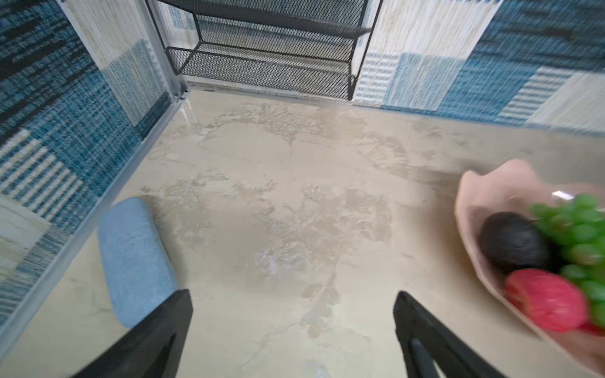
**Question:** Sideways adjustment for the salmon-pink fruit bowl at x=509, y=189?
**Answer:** 33.5 cm to the right

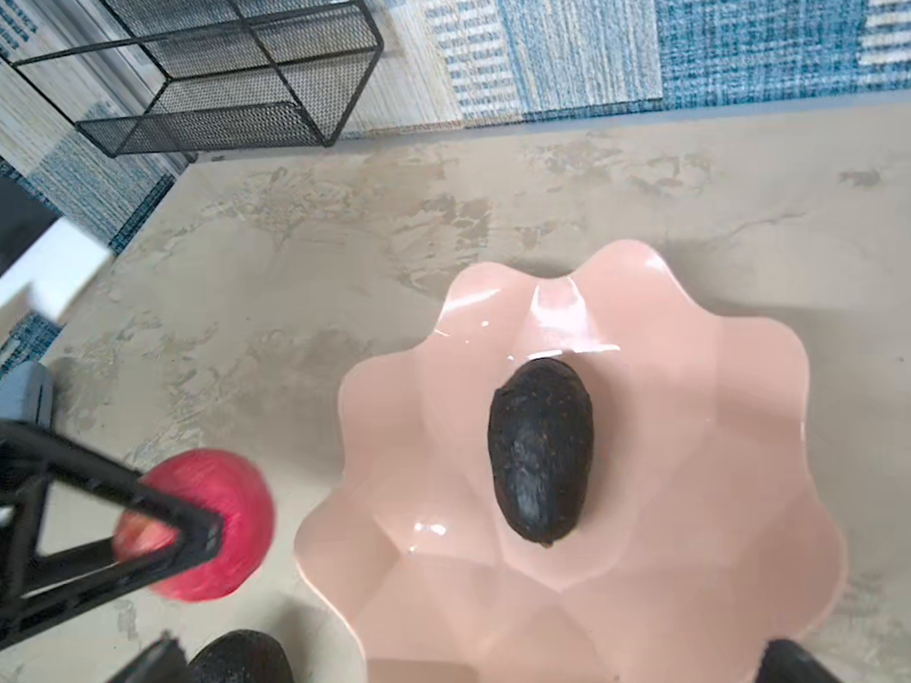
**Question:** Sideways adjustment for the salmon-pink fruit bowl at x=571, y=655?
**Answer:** 4.7 cm to the right

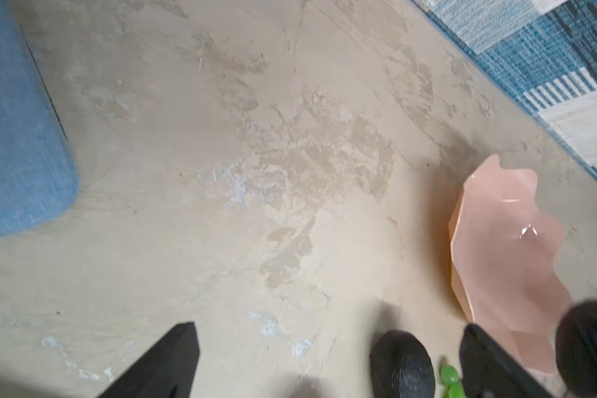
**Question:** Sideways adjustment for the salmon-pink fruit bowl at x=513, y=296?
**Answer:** 26.7 cm to the right

